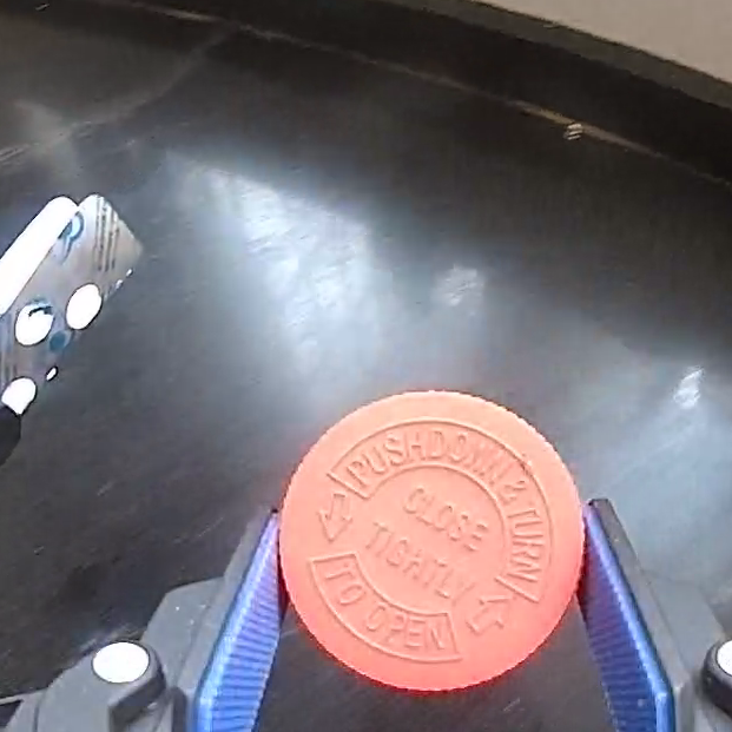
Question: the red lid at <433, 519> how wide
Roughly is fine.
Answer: Approximately 49 mm.

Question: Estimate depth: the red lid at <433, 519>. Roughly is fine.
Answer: Approximately 116 mm.

